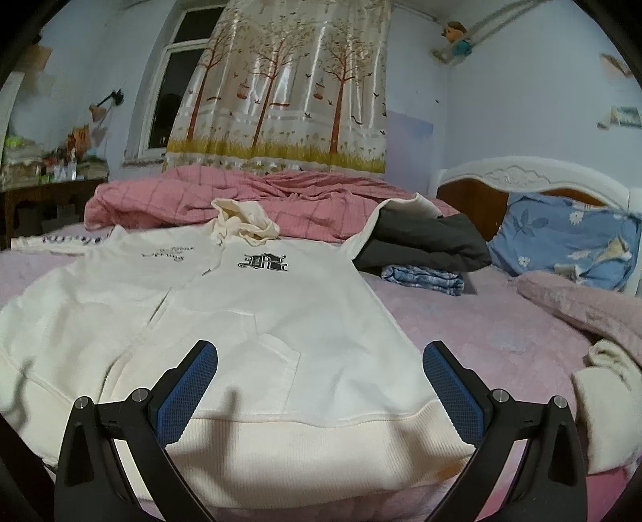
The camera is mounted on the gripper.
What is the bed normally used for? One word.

Sleeping

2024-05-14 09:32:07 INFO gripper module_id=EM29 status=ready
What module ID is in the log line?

The module ID is EM29.

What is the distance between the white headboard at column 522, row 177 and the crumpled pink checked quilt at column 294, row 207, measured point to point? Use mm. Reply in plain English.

The Euclidean distance from the white headboard at column 522, row 177 to the crumpled pink checked quilt at column 294, row 207 measures 1049 millimetres.

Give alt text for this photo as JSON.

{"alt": "A cream hooded top spread out on a bed, with a pink checked cover, pillows and a curtain with trees behind it"}

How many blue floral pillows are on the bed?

Just one

